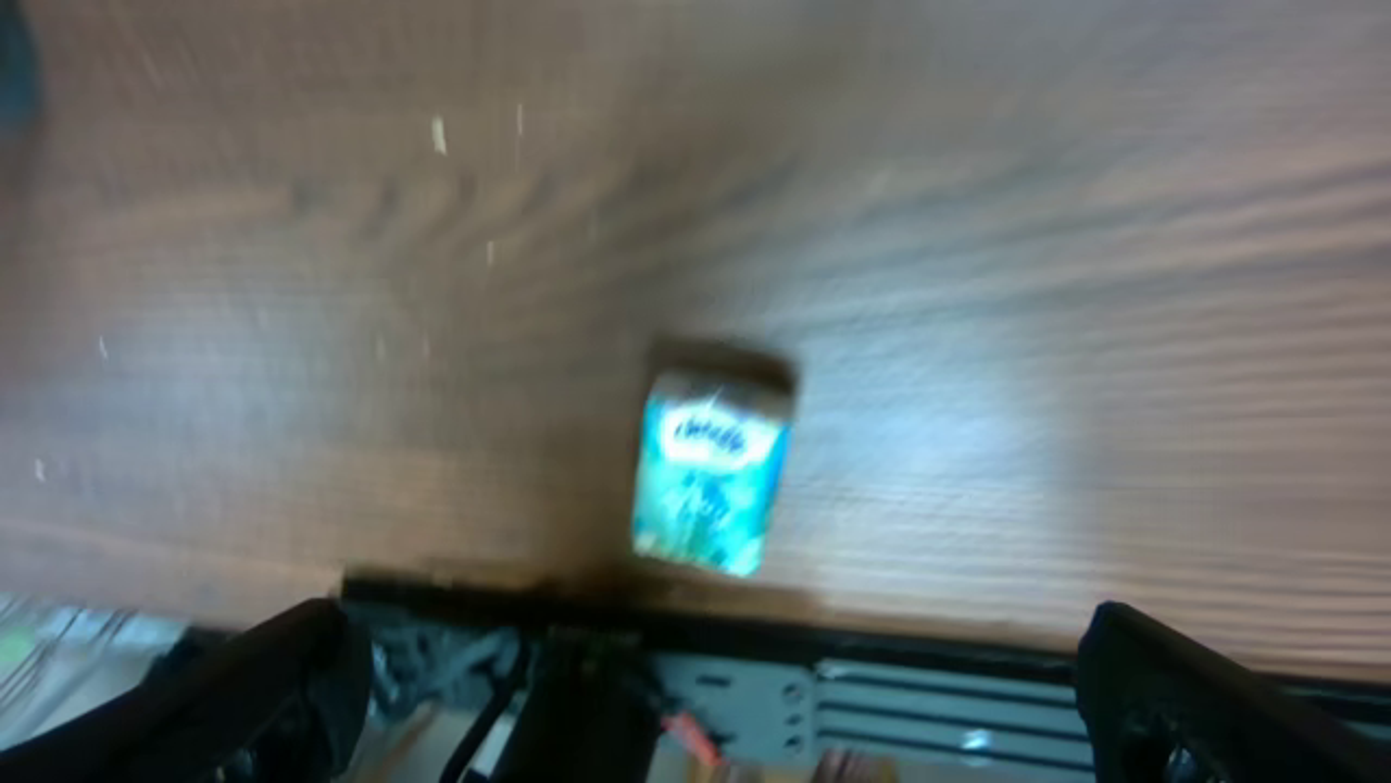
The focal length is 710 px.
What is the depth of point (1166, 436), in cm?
24.0
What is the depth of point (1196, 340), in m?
0.222
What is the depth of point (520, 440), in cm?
30.3
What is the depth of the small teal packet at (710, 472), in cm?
25.7
